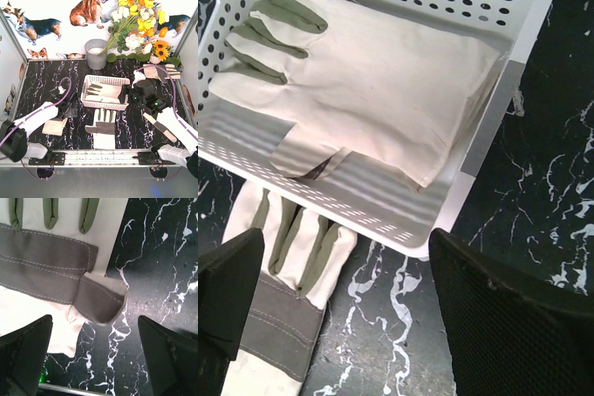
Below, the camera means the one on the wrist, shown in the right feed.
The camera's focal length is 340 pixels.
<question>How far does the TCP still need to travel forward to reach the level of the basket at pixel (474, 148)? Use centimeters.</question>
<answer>8.2 cm</answer>
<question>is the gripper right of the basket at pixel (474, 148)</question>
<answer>No</answer>
